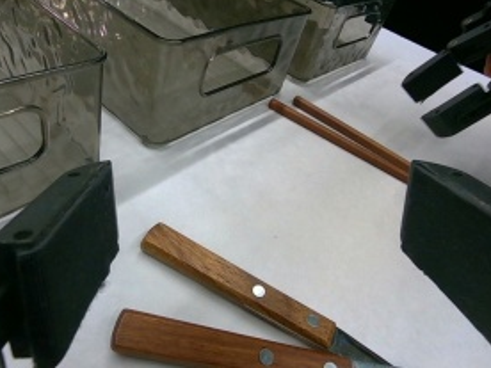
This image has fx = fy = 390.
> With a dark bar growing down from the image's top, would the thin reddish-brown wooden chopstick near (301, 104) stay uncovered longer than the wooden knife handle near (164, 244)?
no
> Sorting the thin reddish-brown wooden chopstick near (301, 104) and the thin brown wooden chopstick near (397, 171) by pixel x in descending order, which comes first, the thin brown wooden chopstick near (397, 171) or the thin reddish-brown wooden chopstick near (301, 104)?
the thin brown wooden chopstick
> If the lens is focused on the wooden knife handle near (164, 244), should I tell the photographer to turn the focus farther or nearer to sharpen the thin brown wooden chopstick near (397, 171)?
farther
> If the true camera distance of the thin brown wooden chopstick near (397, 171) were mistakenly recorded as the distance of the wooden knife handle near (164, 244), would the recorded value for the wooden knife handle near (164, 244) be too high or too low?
too high
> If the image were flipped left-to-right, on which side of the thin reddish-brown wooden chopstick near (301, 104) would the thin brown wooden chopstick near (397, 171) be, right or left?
left
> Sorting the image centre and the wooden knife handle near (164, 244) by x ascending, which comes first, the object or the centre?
the object
